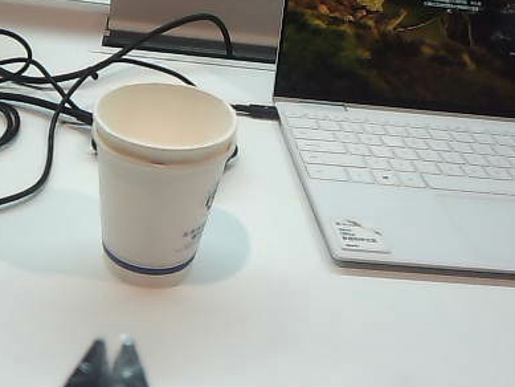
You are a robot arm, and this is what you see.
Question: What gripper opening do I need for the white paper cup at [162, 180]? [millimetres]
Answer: 60mm.

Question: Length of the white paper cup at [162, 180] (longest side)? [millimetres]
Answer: 109mm.

